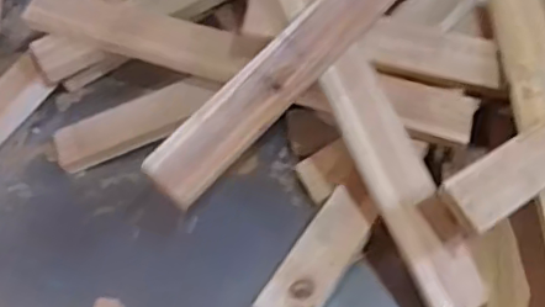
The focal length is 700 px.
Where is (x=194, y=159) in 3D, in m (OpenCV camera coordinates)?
(-0.063, 0.005, 0.586)

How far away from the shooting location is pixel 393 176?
60.6cm

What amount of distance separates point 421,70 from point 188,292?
30.4 cm

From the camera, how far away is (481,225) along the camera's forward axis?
538 mm

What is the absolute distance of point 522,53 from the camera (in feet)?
2.15

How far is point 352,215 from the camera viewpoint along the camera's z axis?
0.64 m

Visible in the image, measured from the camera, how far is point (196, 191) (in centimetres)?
59.0

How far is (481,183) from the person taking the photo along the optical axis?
54.9 cm

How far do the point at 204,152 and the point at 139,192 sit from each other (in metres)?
0.17

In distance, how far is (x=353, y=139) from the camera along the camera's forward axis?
2.031 feet

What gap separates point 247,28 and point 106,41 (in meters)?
0.18

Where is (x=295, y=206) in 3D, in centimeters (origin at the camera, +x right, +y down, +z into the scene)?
(2.5, 5.3, 70.6)

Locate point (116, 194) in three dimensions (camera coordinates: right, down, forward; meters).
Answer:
(-0.158, 0.042, 0.744)

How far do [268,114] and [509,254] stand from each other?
254 millimetres

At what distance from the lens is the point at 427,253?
23.04 inches

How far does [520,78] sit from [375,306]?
0.26m

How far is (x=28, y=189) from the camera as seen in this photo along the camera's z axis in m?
0.75

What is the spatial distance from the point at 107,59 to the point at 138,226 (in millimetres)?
214
